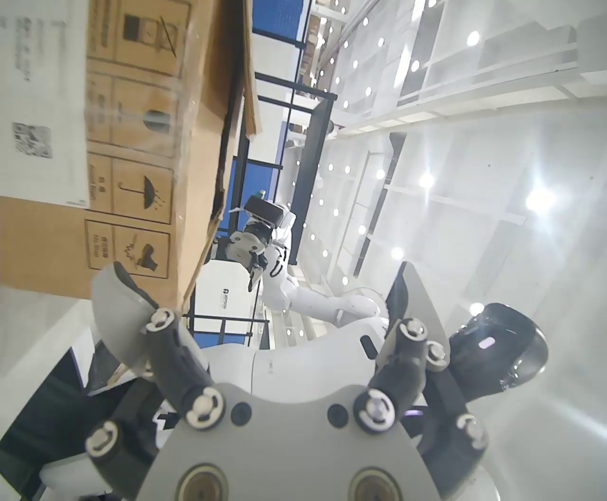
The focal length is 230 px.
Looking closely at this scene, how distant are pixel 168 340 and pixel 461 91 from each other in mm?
5735

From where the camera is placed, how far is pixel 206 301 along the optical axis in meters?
3.664

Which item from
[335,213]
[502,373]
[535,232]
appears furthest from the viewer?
[335,213]

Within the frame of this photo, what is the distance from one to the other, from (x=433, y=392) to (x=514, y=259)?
18.745ft

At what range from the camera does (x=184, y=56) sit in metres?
0.093

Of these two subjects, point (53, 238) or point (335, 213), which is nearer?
point (53, 238)

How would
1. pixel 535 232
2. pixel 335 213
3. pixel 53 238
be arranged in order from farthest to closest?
pixel 335 213 > pixel 535 232 > pixel 53 238

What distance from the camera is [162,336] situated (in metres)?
0.076

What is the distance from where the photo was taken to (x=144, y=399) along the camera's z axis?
0.258ft

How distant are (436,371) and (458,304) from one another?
5.860 meters

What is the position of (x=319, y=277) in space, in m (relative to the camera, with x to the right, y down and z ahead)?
(0.924, 0.718, 7.196)

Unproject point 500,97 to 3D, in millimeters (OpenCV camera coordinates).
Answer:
(3648, -2713, 3591)

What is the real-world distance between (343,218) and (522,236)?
3864 mm

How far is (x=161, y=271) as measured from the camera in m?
0.142

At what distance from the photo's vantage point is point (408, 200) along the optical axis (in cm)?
540.8

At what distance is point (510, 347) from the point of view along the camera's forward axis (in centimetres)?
47.4

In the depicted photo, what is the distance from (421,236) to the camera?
525.5cm

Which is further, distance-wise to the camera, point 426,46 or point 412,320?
point 426,46

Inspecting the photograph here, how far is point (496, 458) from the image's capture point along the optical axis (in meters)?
3.026

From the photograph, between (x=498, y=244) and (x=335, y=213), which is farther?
(x=335, y=213)

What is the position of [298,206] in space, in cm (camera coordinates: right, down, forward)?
(4.3, -24.8, 116.5)

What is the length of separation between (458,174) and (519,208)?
1.325m

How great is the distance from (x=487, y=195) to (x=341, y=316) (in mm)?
5451
